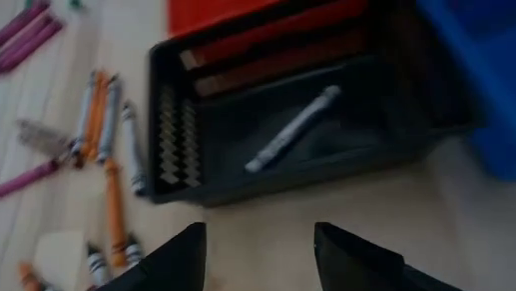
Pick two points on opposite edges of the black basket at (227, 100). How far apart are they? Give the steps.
Physical size: about 15.3 cm
Opposite edges: (148, 125), (450, 58)
Size in pixels = sqrt((450 - 148)^2 + (125 - 58)^2) = 309 px
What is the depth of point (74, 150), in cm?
26.1
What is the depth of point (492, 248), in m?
0.156
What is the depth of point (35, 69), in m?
0.342
